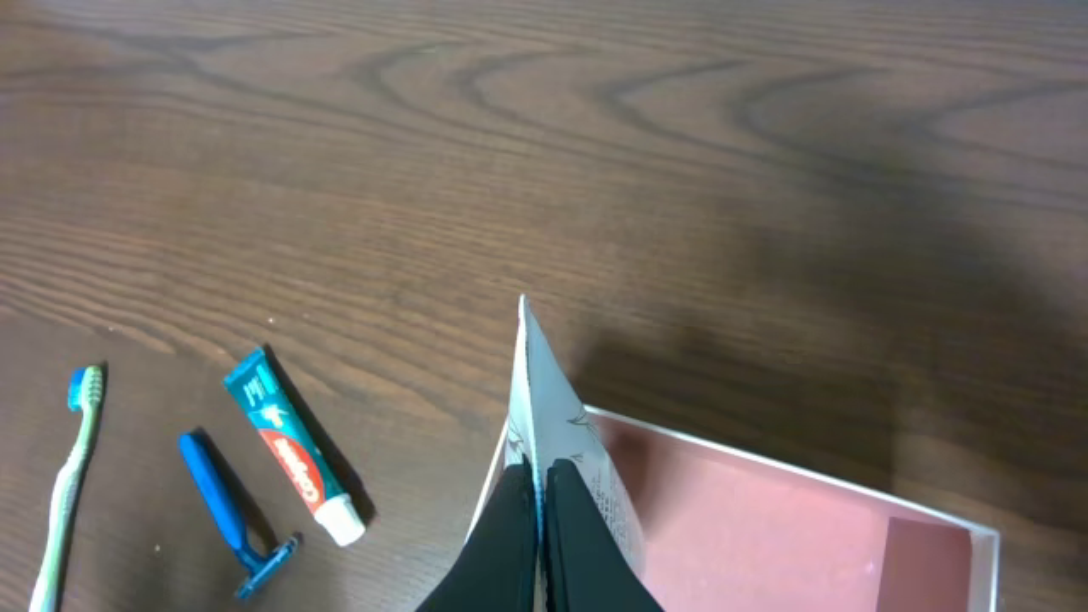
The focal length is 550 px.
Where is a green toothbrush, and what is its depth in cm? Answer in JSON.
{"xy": [89, 379], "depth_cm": 38.9}
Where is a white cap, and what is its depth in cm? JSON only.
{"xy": [334, 515], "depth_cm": 31.6}
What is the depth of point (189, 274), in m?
0.411
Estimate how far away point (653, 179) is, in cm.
36.8
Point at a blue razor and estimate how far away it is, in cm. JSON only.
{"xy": [262, 566], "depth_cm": 32.4}
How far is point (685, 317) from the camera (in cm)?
33.6
